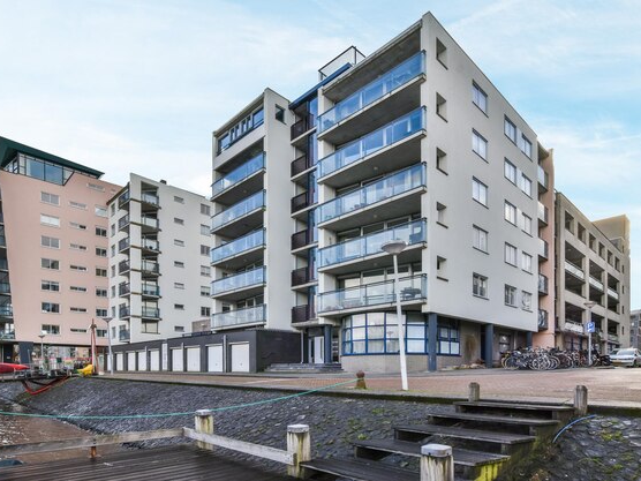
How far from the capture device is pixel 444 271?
86.2 ft

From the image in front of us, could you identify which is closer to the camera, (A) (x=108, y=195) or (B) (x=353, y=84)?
(B) (x=353, y=84)

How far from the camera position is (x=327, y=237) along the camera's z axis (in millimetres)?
30778

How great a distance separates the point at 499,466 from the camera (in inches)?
237

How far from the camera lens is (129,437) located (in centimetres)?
869

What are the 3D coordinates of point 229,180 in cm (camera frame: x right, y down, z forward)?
(-716, -475, 4060)

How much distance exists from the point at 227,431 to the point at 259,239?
23813mm

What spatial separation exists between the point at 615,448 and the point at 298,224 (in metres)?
31.5

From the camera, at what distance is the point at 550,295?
41.4m

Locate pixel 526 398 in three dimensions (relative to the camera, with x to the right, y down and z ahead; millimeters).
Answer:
(3581, 2746, 8850)

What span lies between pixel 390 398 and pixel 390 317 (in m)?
15.7

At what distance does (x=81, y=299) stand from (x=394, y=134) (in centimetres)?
5447

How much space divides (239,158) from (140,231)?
22.1 metres

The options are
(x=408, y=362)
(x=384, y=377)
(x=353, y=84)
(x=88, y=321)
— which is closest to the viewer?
(x=384, y=377)

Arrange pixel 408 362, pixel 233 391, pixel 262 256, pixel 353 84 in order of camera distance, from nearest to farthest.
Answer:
1. pixel 233 391
2. pixel 408 362
3. pixel 353 84
4. pixel 262 256

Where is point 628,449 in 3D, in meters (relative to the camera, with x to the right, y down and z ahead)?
(3.90, 2.64, 6.42)

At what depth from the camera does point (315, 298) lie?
31.4 metres

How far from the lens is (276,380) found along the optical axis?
816 inches

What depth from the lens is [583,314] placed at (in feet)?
179

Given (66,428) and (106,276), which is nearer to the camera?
(66,428)

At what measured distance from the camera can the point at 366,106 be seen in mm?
28686

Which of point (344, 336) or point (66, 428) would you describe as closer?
point (66, 428)

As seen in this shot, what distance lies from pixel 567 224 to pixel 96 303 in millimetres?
57571
